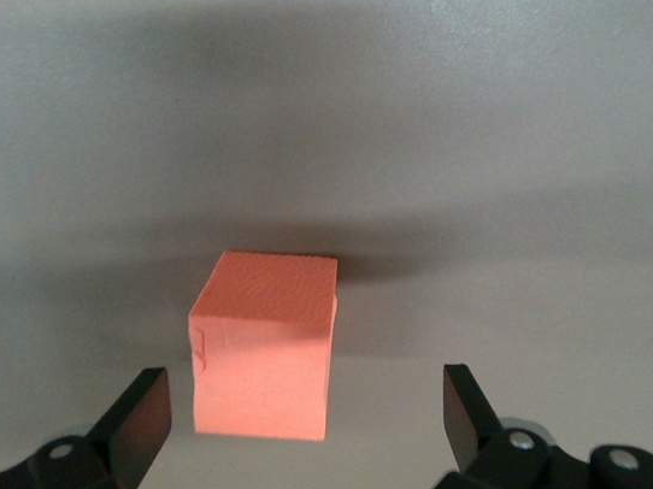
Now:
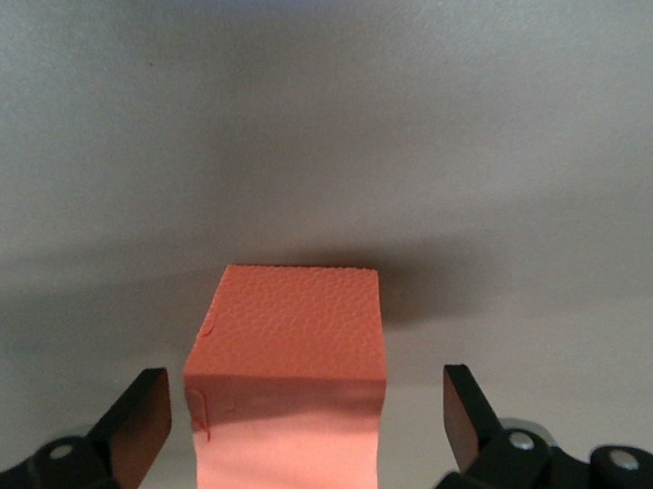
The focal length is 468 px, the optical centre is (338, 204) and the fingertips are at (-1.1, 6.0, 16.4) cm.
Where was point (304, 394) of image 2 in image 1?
[274, 335]
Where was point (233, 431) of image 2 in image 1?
[222, 362]
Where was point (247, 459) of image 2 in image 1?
[231, 386]
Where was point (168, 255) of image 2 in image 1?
[178, 240]
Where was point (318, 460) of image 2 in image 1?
[284, 392]
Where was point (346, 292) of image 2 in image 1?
[311, 272]
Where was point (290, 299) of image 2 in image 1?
[269, 275]
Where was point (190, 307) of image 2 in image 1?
[194, 280]
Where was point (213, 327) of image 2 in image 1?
[211, 289]
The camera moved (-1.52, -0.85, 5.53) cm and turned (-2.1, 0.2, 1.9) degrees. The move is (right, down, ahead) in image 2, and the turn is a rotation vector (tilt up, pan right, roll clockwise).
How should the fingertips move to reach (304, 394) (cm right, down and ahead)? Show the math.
Same point in image 1: (274, 335)
Lens distortion: small
Without the rotation = (274, 335) rotated by (2.1, -0.2, -1.9) degrees = (277, 319)
Shift in y = 319 − 394 = -75 px
Pixels from centre = 319 − 204 = 115 px
Depth = (focal length × move down − pixels from centre × move ahead) / shift = (468 × (-0.85) − 115 × 5.53) / (-75) = (-397.8 − 635.95) / (-75) = -1033.75 / (-75) = 13.8 cm
Right of the camera = (x − centre x) × depth / focal length = (304 − 338) × 13.8 / 468 = -1.0 cm
Down from the camera = (y − centre y) × depth / focal length = (394 − 204) × 13.8 / 468 = 5.6 cm
Offset = (right, down, depth) − fingertips = (-1.0, 5.6, 13.8) − (-1.1, 6.0, 16.4) = (0.1, -0.4, -2.6) cm
Between the fingers? maybe
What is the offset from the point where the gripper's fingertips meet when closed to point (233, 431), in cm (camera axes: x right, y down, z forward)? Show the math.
Same point in image 1: (222, 362)
Lens distortion: small
Without the rotation = (222, 362) rotated by (2.1, -0.2, -1.9) degrees = (227, 347)
Shift in y = 347 − 431 = -84 px
Pixels from centre = 347 − 204 = 143 px
Depth = (focal length × move down − pixels from centre × move ahead) / shift = (468 × (-0.85) − 143 × 5.53) / (-84) = (-397.8 − 790.79) / (-84) = -1188.59 / (-84) = 14.1 cm
Right of the camera = (x − centre x) × depth / focal length = (233 − 338) × 14.1 / 468 = -3.2 cm
Down from the camera = (y − centre y) × depth / focal length = (431 − 204) × 14.1 / 468 = 6.8 cm
Offset = (right, down, depth) − fingertips = (-3.2, 6.8, 14.1) − (-1.1, 6.0, 16.4) = (-2.1, 0.8, -2.3) cm
Between the fingers? maybe
